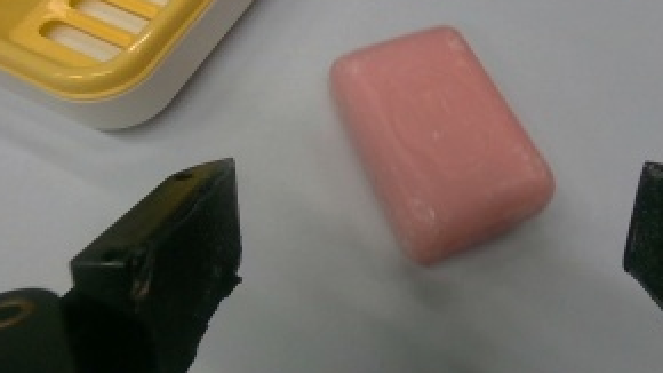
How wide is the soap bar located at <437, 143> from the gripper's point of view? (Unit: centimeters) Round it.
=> I'd put it at 5 cm.
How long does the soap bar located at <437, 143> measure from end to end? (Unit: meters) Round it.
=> My estimate is 0.08 m.
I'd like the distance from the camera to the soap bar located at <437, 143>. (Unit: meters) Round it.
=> 0.16 m.
